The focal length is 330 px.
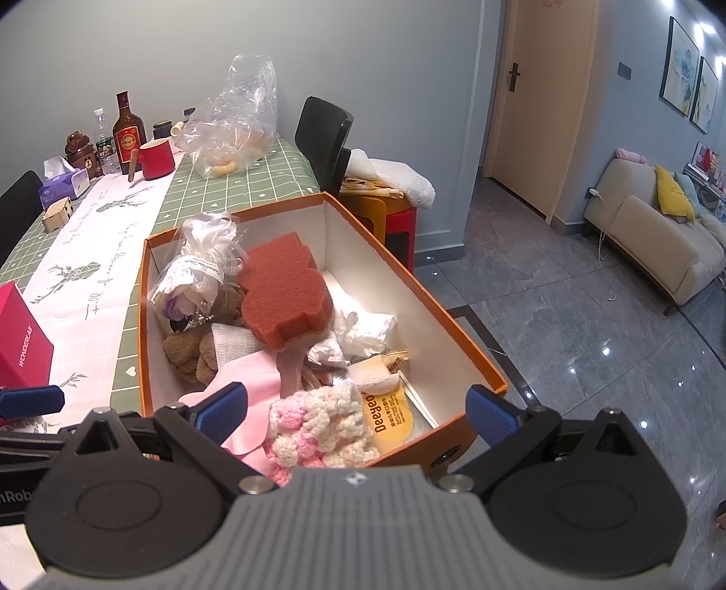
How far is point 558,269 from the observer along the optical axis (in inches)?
71.70

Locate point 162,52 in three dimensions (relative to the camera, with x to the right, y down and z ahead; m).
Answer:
(-0.600, -0.775, 0.689)

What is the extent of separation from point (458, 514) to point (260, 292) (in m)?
0.269

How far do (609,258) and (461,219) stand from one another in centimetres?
134.0

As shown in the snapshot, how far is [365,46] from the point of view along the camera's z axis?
36.12 inches

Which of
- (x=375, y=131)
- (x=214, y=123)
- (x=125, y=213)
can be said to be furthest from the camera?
(x=375, y=131)

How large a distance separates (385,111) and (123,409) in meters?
1.241

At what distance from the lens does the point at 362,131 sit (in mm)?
1156

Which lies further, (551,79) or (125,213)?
(551,79)

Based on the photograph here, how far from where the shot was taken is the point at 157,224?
0.550m

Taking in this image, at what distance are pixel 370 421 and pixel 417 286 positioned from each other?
115mm

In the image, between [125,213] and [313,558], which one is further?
[125,213]

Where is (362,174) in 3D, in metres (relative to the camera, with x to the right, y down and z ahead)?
(0.013, -0.401, 0.991)

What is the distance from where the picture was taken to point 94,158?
2.523 feet

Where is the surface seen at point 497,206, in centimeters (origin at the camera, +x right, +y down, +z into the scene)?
(105.3, -74.6, 234.7)

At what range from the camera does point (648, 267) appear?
159.9 cm

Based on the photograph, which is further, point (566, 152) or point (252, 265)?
point (566, 152)

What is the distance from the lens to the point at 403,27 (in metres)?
0.897

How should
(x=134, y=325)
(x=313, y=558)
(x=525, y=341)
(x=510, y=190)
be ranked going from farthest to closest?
1. (x=510, y=190)
2. (x=525, y=341)
3. (x=134, y=325)
4. (x=313, y=558)

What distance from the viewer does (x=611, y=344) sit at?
4.533ft

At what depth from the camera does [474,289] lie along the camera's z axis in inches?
63.89

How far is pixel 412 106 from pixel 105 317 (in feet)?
4.057

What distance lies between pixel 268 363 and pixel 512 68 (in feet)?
9.484
